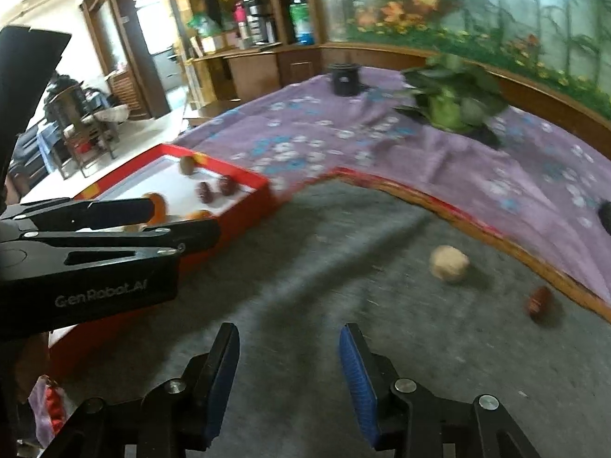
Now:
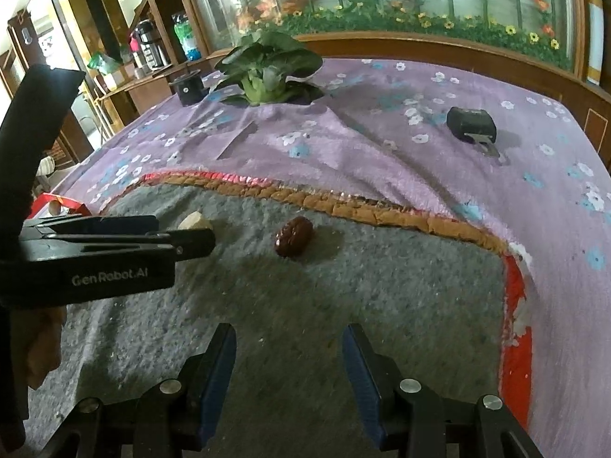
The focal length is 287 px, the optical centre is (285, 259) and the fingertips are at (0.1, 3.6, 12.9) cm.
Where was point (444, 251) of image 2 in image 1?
out of view
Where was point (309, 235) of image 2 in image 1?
[544, 302]
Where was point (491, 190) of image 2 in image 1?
out of view
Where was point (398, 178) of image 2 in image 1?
[584, 263]
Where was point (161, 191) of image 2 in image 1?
[378, 199]
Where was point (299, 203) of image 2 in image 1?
[533, 269]
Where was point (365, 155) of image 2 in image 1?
[565, 234]
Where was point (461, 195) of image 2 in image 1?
out of view
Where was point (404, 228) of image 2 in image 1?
[596, 313]
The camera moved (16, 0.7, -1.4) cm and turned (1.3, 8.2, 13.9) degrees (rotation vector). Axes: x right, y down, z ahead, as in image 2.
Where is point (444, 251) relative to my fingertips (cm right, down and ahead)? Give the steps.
Same point in image 1: out of view, so can't triangulate
Depth by eye ≈ 15.5 cm
Right of the camera ≈ 9.6 cm
Down from the camera ≈ -0.5 cm
Offset = (right, down, depth) − fingertips = (9.6, -0.5, 15.5) − (0.1, 3.6, 12.9) = (9.5, -4.1, 2.6) cm
Is that point where the fingertips would close? no
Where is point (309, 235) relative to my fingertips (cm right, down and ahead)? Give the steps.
Same point in image 1: (544, 302)
Lens distortion: too large to triangulate
Depth by eye ≈ 18.2 cm
Right of the camera = (x − centre x) × depth ÷ focal length = (309 − 285) × 18.2 ÷ 287 = 1.5 cm
Down from the camera = (y − centre y) × depth ÷ focal length = (235 − 259) × 18.2 ÷ 287 = -1.5 cm
Offset = (right, down, depth) − fingertips = (1.5, -1.5, 18.2) − (0.1, 3.6, 12.9) = (1.4, -5.1, 5.3) cm
Is that point where the fingertips would close? no
